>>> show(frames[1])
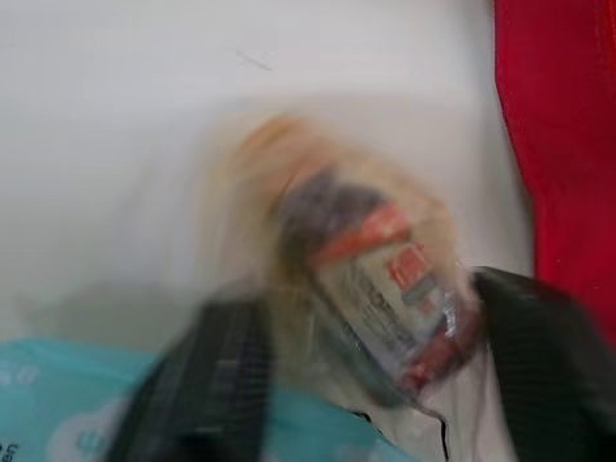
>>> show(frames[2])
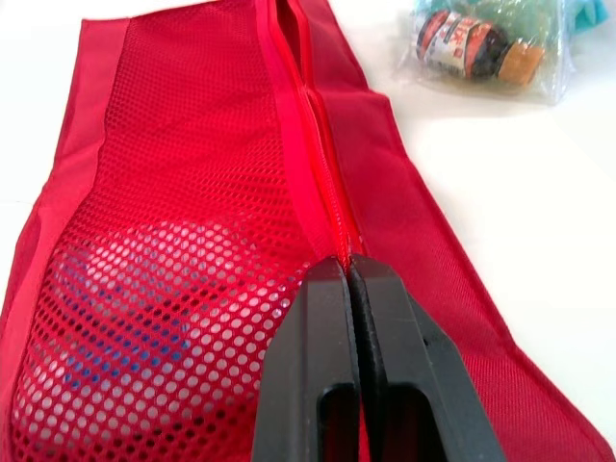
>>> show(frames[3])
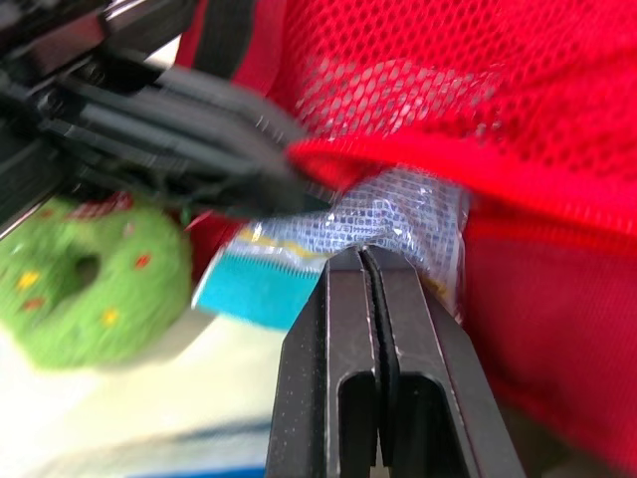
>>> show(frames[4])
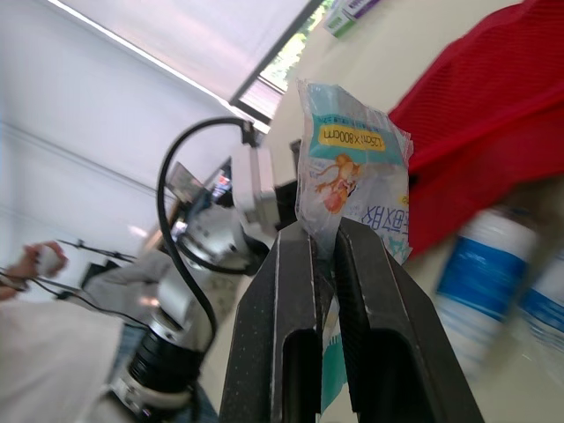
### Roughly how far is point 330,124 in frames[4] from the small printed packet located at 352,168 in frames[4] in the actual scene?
The segment joining point 330,124 in frames[4] and the small printed packet located at 352,168 in frames[4] has a length of 1.3 cm.

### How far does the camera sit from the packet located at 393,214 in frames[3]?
The camera's distance to the packet located at 393,214 in frames[3] comes out to 9.6 cm.

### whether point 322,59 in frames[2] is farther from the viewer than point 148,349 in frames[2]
Yes

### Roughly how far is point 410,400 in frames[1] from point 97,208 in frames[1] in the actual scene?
As the crow flies, point 410,400 in frames[1] to point 97,208 in frames[1] is 7.1 cm.

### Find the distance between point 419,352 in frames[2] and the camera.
Point 419,352 in frames[2] appears at a camera distance of 6.1 cm.

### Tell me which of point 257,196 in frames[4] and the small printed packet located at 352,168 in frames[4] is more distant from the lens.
For point 257,196 in frames[4] versus the small printed packet located at 352,168 in frames[4], the deeper object is point 257,196 in frames[4].

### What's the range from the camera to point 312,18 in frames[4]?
Point 312,18 in frames[4] appears at a camera distance of 87.7 cm.

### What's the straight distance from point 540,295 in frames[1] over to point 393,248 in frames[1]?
Between point 540,295 in frames[1] and point 393,248 in frames[1], the distance is 2.7 cm.

